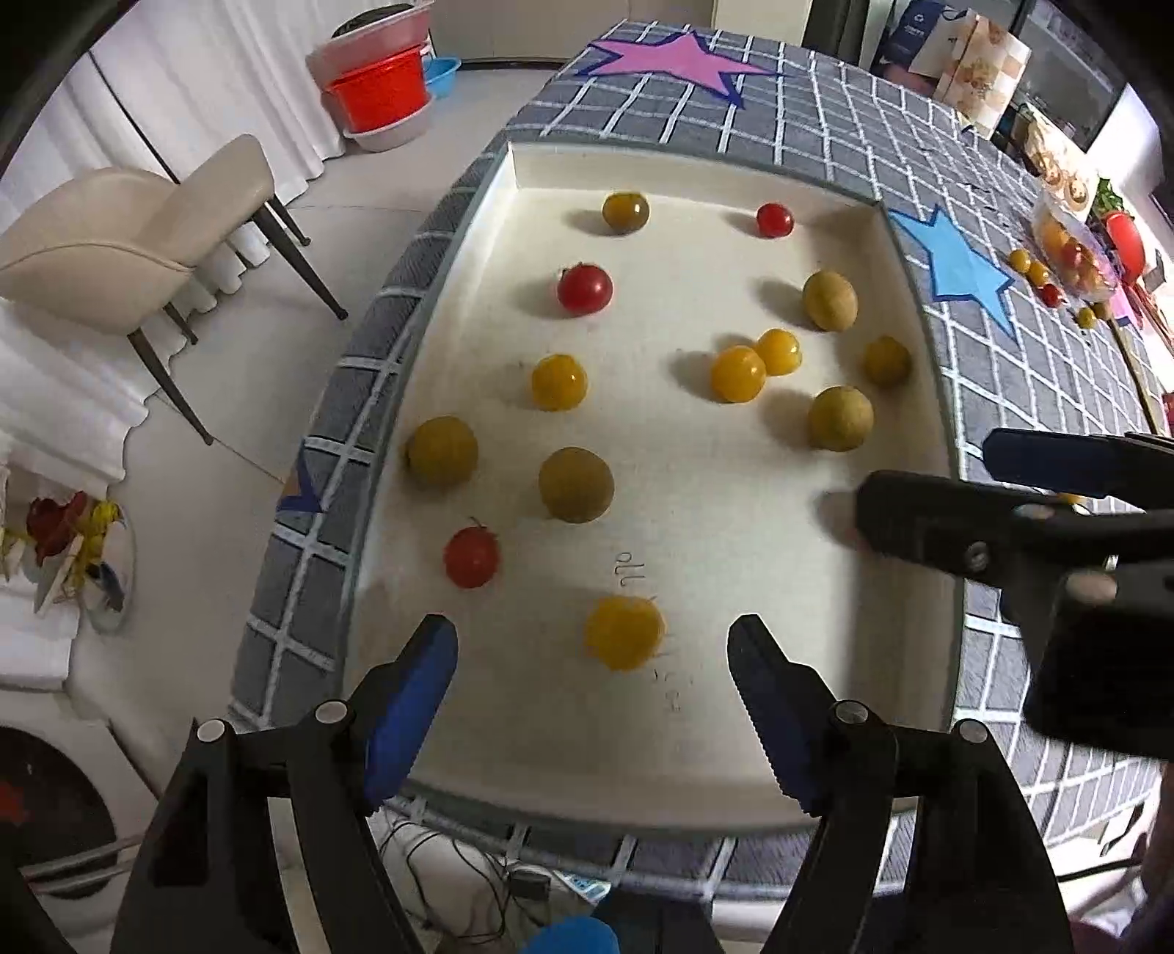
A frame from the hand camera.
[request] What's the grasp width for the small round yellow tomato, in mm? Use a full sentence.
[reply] The width of the small round yellow tomato is 24 mm.
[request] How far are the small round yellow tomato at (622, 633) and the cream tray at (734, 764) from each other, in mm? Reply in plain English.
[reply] Straight-line distance, the small round yellow tomato to the cream tray: 68 mm.
